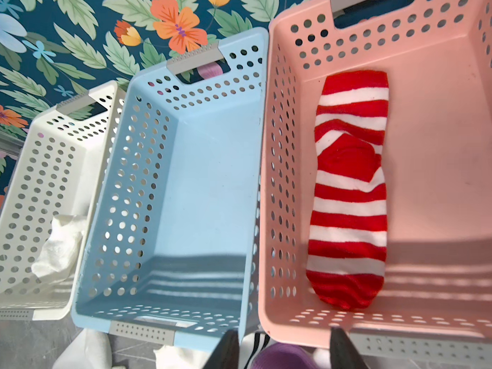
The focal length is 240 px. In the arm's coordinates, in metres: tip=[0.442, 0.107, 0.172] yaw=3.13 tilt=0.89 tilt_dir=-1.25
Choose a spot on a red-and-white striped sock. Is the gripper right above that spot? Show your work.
Red-and-white striped sock: at (347, 236)
Where the gripper would land: (319, 326)
Gap right in the image: about 0.018 m
Gap up in the image: about 0.071 m
Image right, in the arm's axes = (cos(yaw), sin(yaw)) = (cos(3.13), sin(3.13)) = (-1.000, 0.012)
Image up, in the arm's axes = (-sin(yaw), cos(yaw)) = (-0.012, -1.000)
Move = gap right * image right + gap up * image up = 0.018 * (-1.000, 0.012) + 0.071 * (-0.012, -1.000) = (-0.019, -0.071) m
Target = tip + move = (0.442, 0.107) + (-0.019, -0.071) = (0.423, 0.036) m
Distance to move = sqrt((-0.019)^2 + (-0.071)^2) = 0.073 m
Lined up (within 0.02 m)? 0.073 >= 0.02, so no
